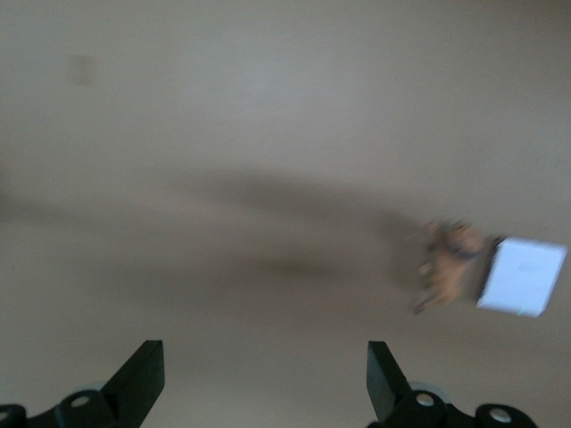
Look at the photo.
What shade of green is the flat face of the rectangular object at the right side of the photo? It is not green; it is pale bluish white.
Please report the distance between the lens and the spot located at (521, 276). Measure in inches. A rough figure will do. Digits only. 16
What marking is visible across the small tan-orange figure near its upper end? A dark band
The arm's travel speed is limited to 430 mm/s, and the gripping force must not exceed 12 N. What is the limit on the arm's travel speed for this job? 430 mm/s
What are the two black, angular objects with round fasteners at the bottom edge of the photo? The gripper's fingers
